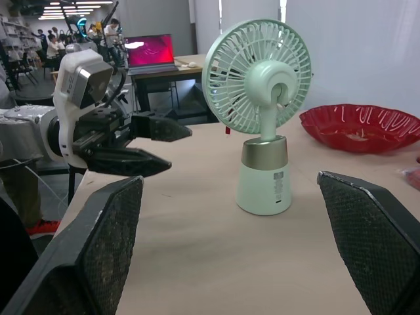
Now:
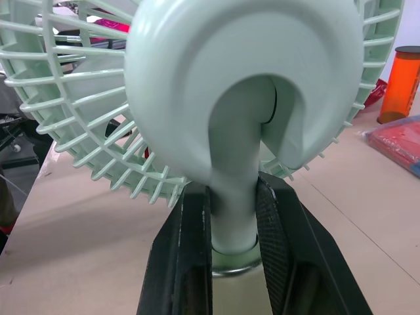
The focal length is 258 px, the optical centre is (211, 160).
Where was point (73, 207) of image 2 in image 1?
hidden
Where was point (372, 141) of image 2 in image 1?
[410, 176]
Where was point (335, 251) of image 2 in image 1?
on the gripper
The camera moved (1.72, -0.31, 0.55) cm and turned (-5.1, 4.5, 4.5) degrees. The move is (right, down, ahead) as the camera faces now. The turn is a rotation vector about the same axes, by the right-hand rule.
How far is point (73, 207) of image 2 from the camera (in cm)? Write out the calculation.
Match in image 1: hidden, so can't triangulate
Depth by eye ≈ 35.7 cm
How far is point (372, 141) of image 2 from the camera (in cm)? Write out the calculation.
Match in image 1: (410, 176)
Lens distortion: small
Corrected for the turn = (410, 176) rotated by (5.1, -4.5, -4.5) degrees = (379, 139)
Shift in x = 379 - 372 = 7 px, too small to triangulate
Depth by eye ≈ 41.9 cm
